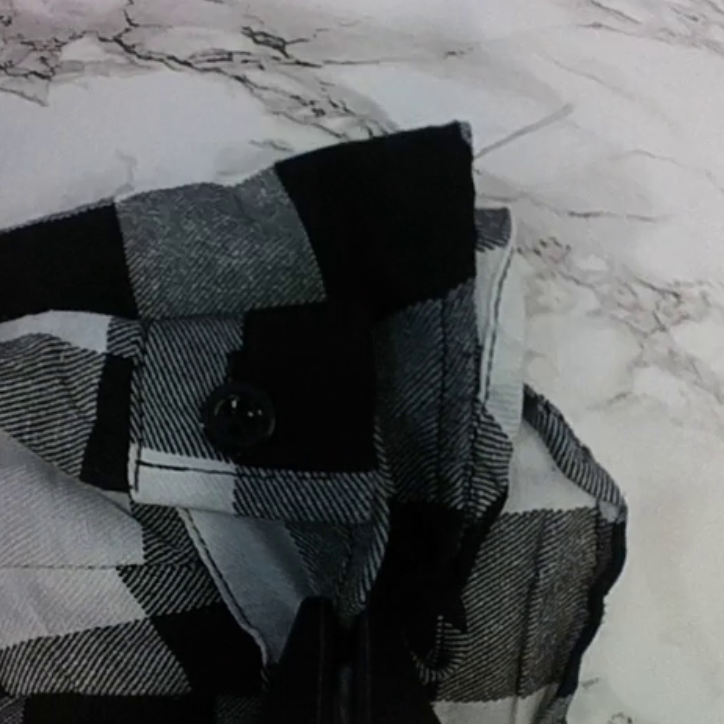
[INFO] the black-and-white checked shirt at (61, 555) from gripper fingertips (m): 0.053
